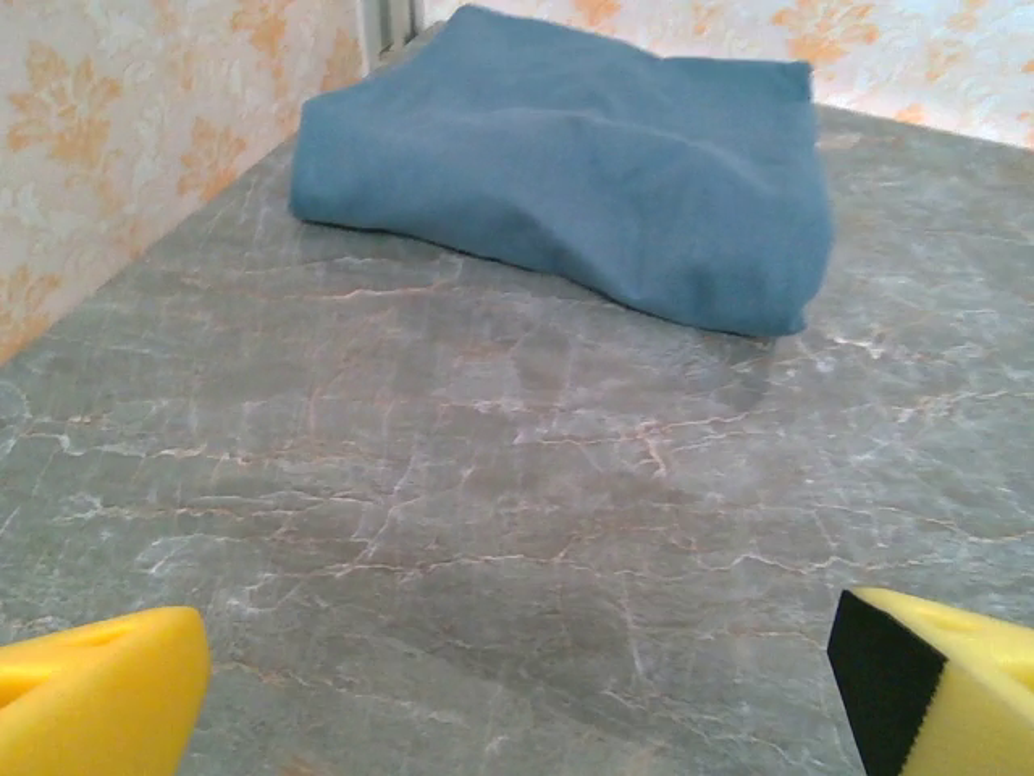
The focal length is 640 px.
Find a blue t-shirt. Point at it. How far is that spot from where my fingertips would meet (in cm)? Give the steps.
Where the fingertips would meet: pixel (517, 624), depth ≈ 9.4 cm
Blue t-shirt: pixel (582, 154), depth ≈ 25.6 cm
Forward = object depth - fingertip depth = 25.6 - 9.4 = 16.2 cm
Right of the fingertips ≈ 2.8 cm
Down from the fingertips ≈ -13.0 cm
Distance = √(forward² + right² + down²) = √(16.2² + 2.8² + (-13.0)²) = 21.0 cm
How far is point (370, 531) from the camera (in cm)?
19.2
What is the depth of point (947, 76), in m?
0.373
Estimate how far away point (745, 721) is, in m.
0.162
